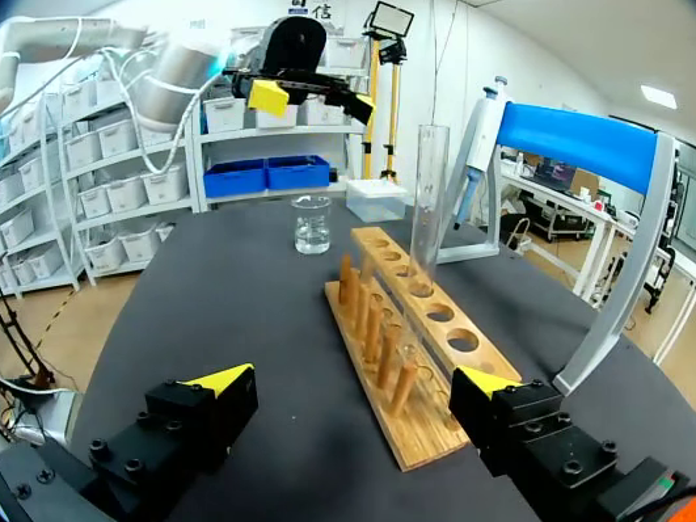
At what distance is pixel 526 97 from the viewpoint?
2.46m

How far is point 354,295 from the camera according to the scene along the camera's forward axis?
28.5 centimetres

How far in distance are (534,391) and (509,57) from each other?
12.143ft

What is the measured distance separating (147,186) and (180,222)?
1.34 metres

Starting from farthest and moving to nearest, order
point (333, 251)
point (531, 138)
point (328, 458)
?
point (333, 251), point (531, 138), point (328, 458)

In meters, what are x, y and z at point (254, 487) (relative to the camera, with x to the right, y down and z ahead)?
(-0.067, 0.157, 0.137)

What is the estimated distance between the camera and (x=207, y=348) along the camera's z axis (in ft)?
0.84

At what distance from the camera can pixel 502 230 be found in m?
1.51

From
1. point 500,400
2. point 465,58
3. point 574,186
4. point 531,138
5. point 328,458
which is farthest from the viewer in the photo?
point 465,58

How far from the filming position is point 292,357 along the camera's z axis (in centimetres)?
25.5

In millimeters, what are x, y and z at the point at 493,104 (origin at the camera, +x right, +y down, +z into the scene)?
(186, -206, 281)

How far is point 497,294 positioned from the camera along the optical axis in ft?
1.16

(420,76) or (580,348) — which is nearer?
(580,348)

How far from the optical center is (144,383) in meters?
0.20

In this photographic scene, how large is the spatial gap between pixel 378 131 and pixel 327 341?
91.49 inches

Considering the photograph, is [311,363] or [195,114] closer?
[311,363]

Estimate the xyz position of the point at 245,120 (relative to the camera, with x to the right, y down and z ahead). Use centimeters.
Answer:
(-69.4, -95.7, 161.0)

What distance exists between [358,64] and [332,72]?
0.650 ft

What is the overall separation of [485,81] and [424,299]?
10.521 ft

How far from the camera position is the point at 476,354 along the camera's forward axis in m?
0.15

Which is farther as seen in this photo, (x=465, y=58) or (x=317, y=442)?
(x=465, y=58)

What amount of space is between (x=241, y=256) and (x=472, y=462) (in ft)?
1.42

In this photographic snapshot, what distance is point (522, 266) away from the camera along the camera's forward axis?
1.399ft
